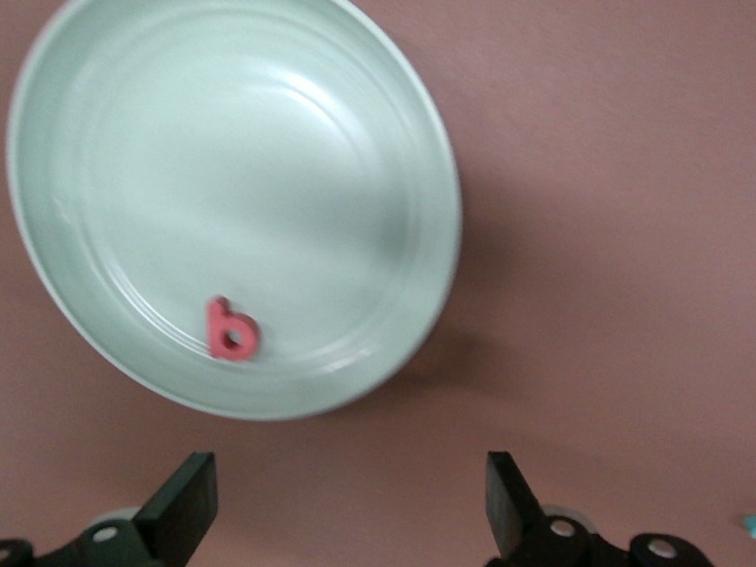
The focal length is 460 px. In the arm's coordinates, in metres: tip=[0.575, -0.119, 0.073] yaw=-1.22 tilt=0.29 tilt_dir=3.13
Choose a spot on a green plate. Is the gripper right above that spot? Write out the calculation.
Green plate: pixel (248, 152)
Going straight down, the gripper lands at: (372, 378)
Error right in the picture: about -0.055 m
Error up in the picture: about 0.102 m
Picture right, in the arm's axes = (cos(yaw), sin(yaw)) = (cos(-1.22), sin(-1.22)) = (0.344, -0.939)
Picture up, in the arm's axes = (-sin(yaw), cos(yaw)) = (0.939, 0.344)
Move = error right * picture right + error up * picture up = -0.055 * (0.344, -0.939) + 0.102 * (0.939, 0.344) = (0.077, 0.087) m
Goal = tip + move = (0.575, -0.119) + (0.077, 0.087) = (0.652, -0.032) m
Distance to move = sqrt(0.077^2 + 0.087^2) = 0.116 m
Lined up (within 0.02 m)? 0.116 >= 0.02, so no
